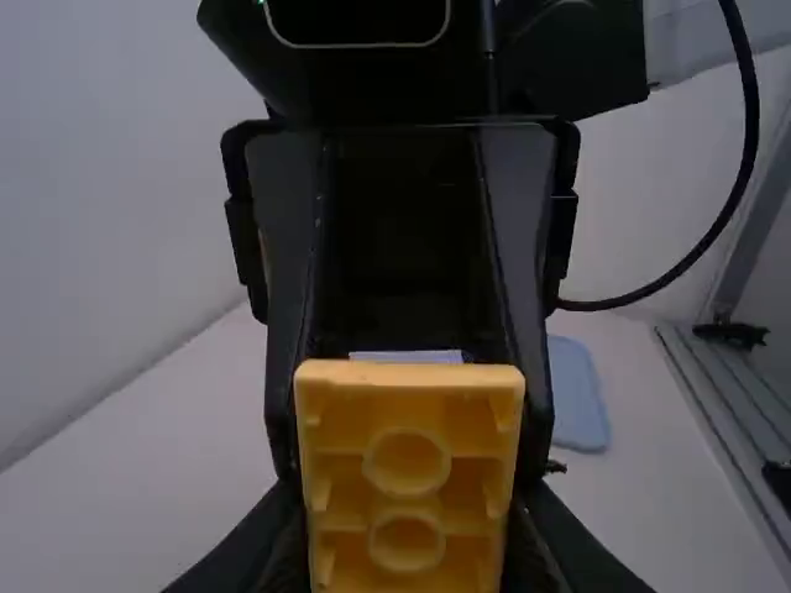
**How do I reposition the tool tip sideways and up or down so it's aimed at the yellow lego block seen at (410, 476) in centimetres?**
right: 0.0, up: 1.8

